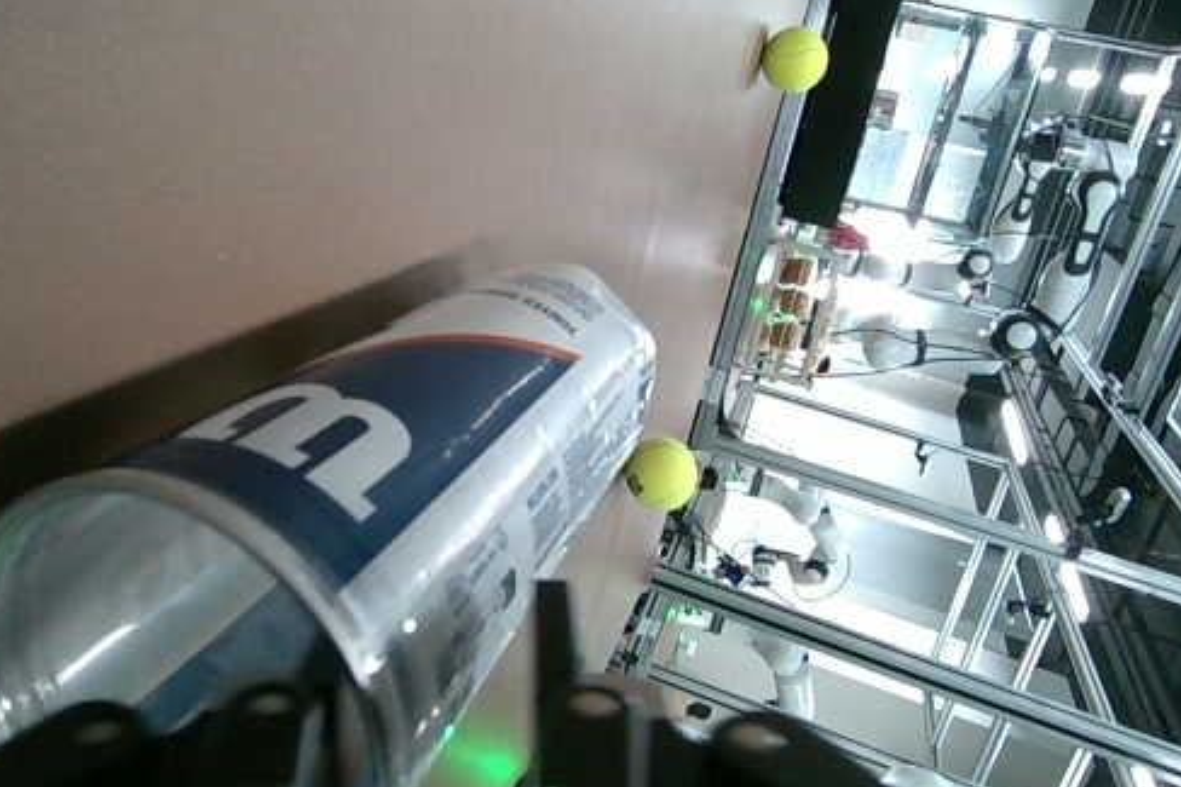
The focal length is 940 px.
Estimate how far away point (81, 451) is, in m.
0.163
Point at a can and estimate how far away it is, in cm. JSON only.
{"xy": [381, 502], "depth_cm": 15.0}
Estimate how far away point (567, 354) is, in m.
0.233
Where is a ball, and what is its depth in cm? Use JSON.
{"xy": [794, 59], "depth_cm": 96.4}
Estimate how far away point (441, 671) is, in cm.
14.7
